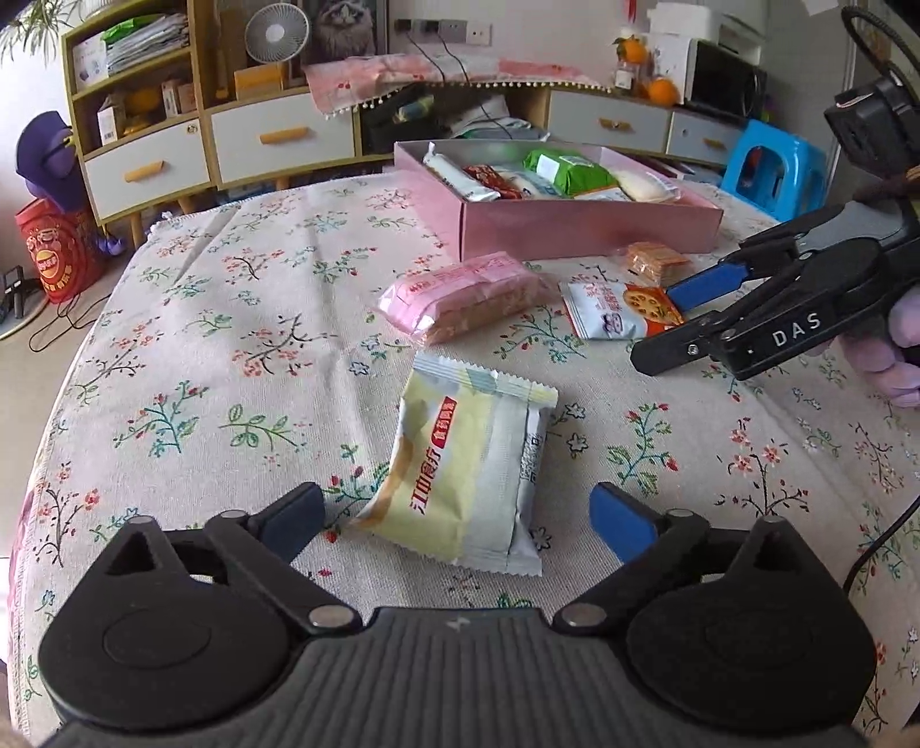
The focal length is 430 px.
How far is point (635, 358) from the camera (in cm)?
19.9
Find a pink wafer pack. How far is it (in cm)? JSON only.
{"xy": [466, 297], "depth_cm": 20.5}
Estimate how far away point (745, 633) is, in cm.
4.7
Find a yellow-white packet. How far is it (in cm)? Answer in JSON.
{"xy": [471, 466], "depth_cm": 15.3}
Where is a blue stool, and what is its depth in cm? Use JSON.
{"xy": [776, 167], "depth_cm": 118.1}
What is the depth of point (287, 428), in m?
0.174
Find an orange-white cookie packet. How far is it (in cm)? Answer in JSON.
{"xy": [621, 308], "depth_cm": 22.5}
